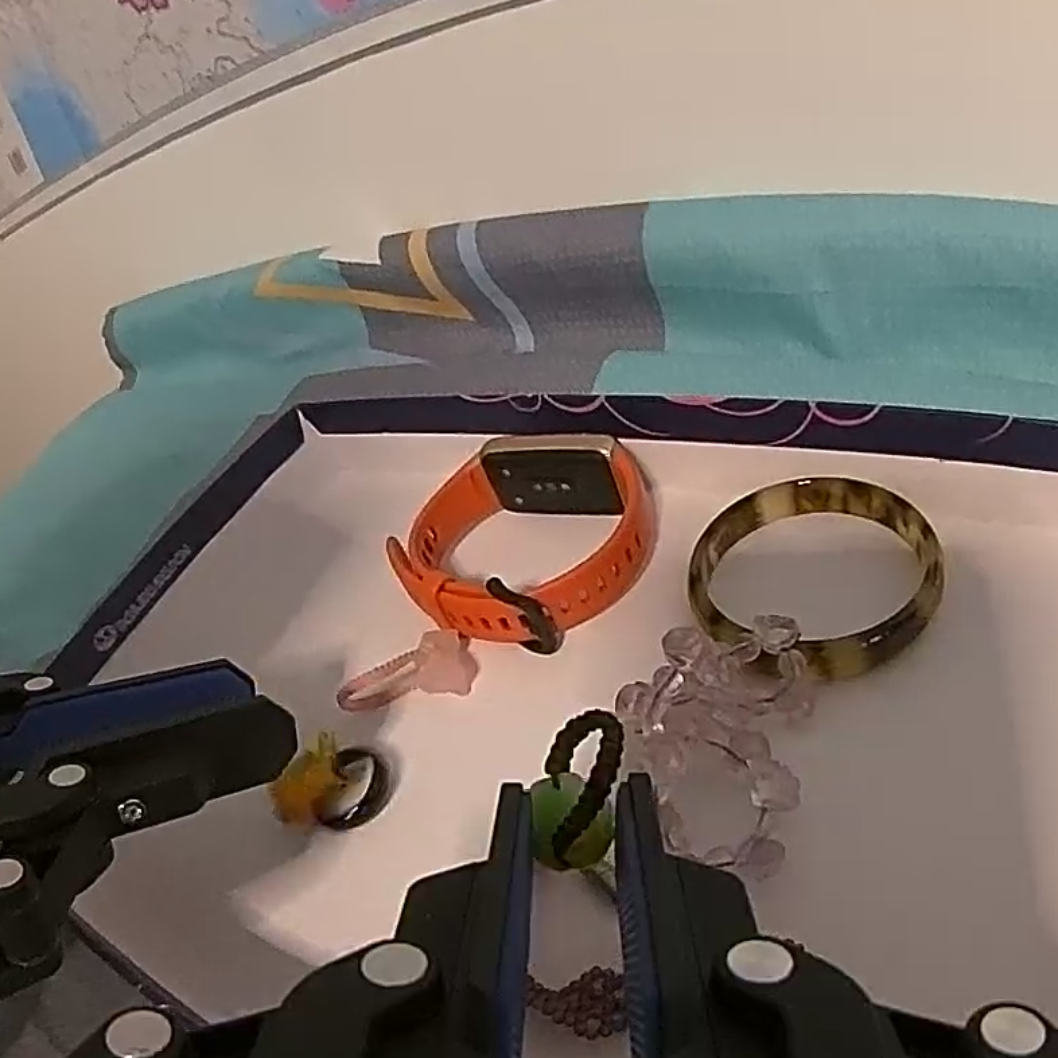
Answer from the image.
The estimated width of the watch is 66 mm.
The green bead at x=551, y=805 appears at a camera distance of 124 mm.
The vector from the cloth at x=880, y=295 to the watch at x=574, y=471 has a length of 134 mm.
